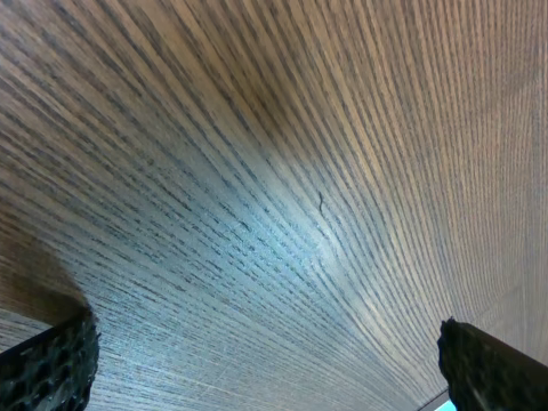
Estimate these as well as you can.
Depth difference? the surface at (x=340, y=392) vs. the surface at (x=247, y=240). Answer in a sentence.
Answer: Subtracting the depth of the surface at (x=247, y=240) from that of the surface at (x=340, y=392) gives 93 mm.
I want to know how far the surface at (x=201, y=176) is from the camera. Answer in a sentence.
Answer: Along the camera's viewing axis, the surface at (x=201, y=176) is 88 mm out.
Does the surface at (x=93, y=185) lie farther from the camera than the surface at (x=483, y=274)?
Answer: nope
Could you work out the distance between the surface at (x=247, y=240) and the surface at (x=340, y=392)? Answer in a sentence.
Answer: The 3D distance between the surface at (x=247, y=240) and the surface at (x=340, y=392) comes to 137 mm.
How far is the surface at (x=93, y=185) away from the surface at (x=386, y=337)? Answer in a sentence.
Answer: distance from the surface at (x=93, y=185) to the surface at (x=386, y=337) is roughly 160 mm
